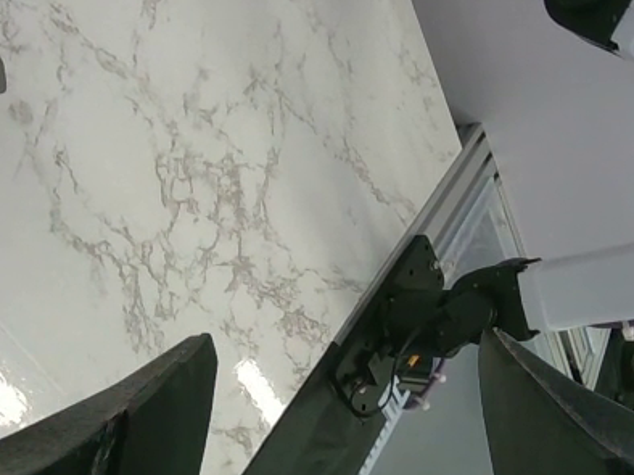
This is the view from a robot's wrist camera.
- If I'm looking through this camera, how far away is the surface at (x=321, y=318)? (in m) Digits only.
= 0.532
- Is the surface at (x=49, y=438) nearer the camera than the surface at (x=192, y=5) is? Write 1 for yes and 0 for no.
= 1
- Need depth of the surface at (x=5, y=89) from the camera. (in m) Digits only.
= 0.324
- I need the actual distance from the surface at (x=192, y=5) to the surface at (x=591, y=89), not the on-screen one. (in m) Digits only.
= 0.462
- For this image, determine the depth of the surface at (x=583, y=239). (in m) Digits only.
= 0.813
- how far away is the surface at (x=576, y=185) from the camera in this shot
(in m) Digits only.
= 0.772
